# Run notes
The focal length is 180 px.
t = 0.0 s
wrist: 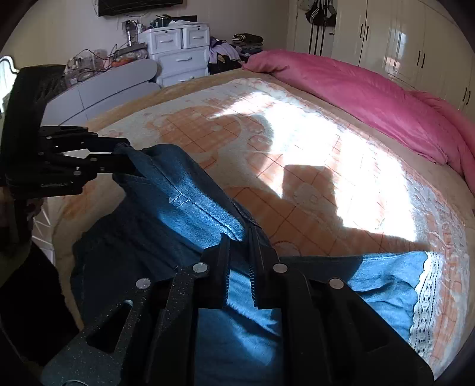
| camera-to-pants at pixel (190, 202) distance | 130 millimeters. |
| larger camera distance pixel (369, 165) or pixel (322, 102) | Pixel (322, 102). |
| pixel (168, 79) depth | 1208 millimeters. |
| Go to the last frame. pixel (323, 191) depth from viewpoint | 285 millimeters. |
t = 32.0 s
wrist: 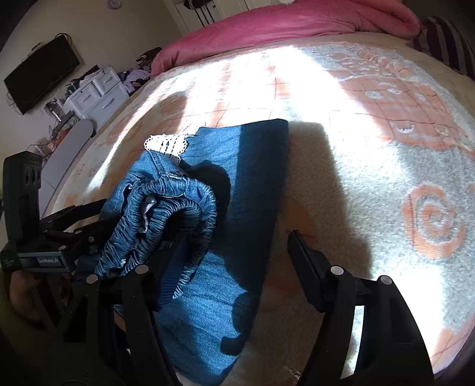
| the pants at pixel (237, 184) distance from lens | 151 millimeters. |
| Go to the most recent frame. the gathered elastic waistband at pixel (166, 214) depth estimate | 116 millimeters. |
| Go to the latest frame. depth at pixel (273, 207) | 131 millimeters. |
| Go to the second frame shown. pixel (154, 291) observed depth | 62 millimeters. |
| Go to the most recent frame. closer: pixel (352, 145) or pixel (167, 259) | Pixel (167, 259). |
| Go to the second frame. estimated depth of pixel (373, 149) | 135 millimeters. |
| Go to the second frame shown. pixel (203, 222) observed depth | 122 millimeters. |
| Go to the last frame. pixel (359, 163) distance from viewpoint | 133 millimeters. |
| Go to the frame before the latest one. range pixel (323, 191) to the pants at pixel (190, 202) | 237 millimeters. |
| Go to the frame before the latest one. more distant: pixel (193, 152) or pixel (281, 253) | Pixel (193, 152). |
